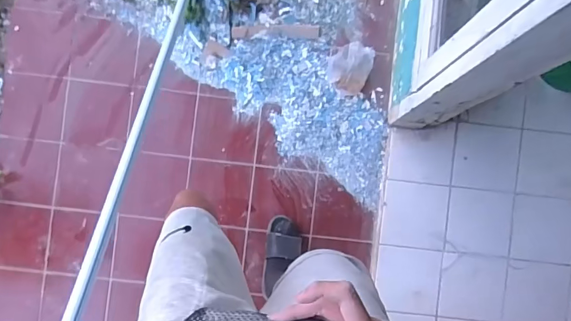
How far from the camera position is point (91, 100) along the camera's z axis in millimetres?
1248

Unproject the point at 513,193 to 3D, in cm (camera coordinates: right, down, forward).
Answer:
(67.8, 9.9, 120.2)

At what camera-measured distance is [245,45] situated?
125.6 cm

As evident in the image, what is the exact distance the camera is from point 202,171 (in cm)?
126.2

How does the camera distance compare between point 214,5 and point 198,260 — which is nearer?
point 198,260

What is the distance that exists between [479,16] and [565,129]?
73.3 cm

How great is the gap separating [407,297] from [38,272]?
1.10m

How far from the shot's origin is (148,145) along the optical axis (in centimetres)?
123.1

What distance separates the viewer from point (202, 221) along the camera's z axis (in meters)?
0.64

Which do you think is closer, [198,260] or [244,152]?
[198,260]

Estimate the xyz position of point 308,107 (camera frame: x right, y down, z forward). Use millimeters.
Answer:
(69, -156, 1248)

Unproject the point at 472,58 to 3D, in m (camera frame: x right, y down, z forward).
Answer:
(0.324, -0.175, 0.719)

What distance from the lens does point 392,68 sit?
1.26m

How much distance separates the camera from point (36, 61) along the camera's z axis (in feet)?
4.14

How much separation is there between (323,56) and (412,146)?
38.4 centimetres

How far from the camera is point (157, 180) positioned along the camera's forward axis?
1247mm

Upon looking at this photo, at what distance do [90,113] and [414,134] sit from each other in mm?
964

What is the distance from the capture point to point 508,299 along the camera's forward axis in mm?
1173

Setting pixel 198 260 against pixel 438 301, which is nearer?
pixel 198 260

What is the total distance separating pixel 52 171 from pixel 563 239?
60.20 inches

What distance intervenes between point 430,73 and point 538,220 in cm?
61.6
